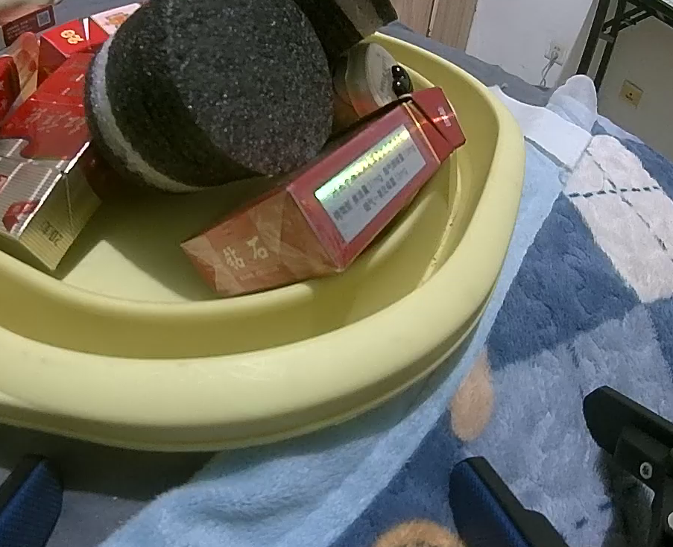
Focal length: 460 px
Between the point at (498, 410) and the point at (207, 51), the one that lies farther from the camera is the point at (498, 410).
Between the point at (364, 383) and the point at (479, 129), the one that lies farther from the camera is the point at (479, 129).
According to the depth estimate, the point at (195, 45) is 9.8 cm from the camera.
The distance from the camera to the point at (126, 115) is 10.4 cm.
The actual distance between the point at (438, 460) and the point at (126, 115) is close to 11.8 cm.
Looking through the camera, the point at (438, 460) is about 11.0 cm away.
